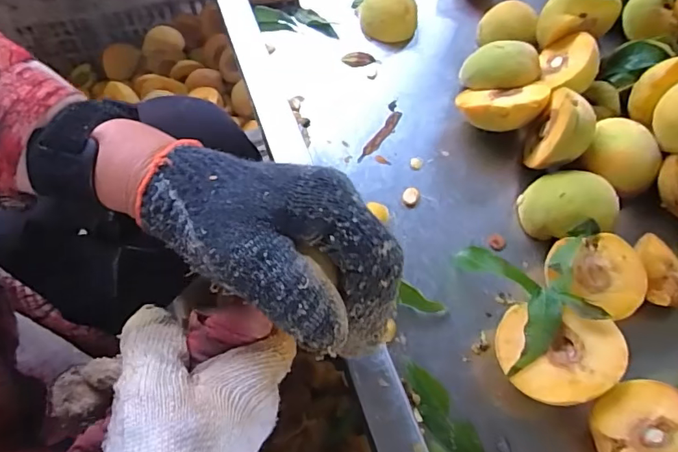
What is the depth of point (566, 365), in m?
0.286
